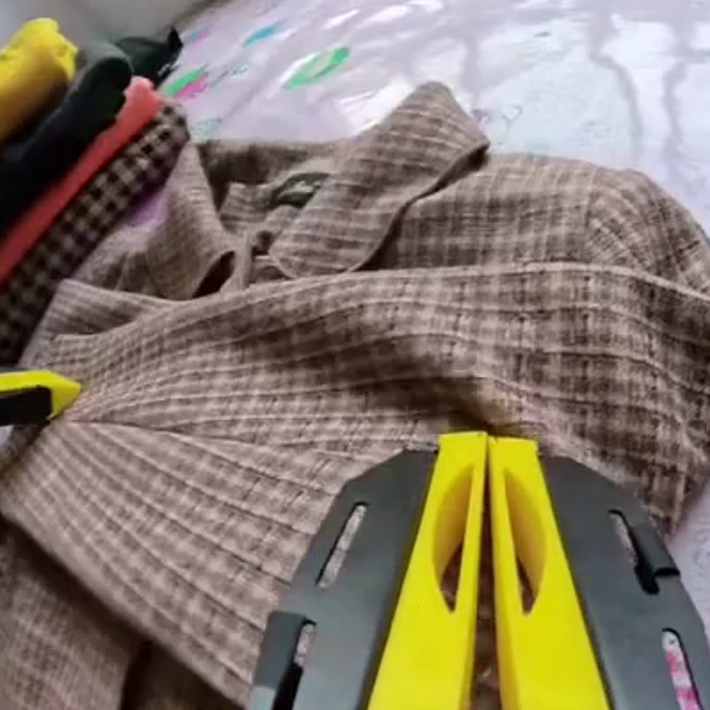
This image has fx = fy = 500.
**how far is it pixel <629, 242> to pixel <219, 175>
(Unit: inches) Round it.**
14 in

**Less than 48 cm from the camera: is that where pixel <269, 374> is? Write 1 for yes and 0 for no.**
1

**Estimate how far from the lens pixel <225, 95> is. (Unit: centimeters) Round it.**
72 cm

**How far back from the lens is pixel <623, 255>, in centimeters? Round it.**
18 cm

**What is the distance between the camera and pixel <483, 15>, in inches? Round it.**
19 in

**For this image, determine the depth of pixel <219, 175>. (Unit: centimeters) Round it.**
42 cm

